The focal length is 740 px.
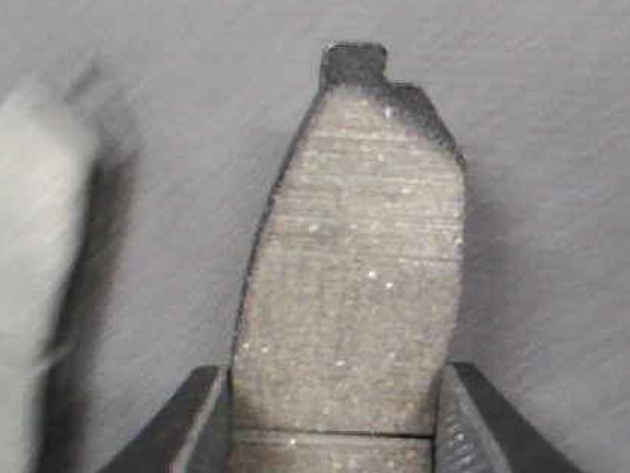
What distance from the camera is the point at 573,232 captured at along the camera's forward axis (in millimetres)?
142

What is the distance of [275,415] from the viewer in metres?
0.119

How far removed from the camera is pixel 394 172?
0.378 ft

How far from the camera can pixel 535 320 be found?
0.143 m

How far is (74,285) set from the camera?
0.540ft

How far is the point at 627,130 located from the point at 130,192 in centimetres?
10.7

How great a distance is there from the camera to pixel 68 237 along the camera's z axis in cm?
16.1

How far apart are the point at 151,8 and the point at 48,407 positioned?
9.3 cm

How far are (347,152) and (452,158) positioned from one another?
1.7 cm

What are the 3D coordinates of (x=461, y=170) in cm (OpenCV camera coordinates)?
(2.3, -1.0, 11.7)

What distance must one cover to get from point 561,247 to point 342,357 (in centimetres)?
5.2

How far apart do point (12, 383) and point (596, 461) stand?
12.0cm

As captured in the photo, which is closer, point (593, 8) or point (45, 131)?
point (593, 8)

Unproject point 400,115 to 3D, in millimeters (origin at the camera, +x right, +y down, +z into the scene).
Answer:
(13, -19, 115)

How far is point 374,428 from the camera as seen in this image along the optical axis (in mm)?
119

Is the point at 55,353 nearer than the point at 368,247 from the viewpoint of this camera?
No

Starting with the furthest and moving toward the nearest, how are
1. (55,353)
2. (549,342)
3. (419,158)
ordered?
(55,353) → (549,342) → (419,158)

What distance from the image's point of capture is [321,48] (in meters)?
0.161

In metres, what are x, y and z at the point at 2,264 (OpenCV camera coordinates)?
(-0.069, 0.006, 0.166)

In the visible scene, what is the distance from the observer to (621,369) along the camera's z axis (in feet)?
0.453

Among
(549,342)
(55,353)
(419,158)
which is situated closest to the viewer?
(419,158)

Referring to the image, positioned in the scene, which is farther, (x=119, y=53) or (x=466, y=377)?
(x=119, y=53)

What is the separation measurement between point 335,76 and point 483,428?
0.188ft
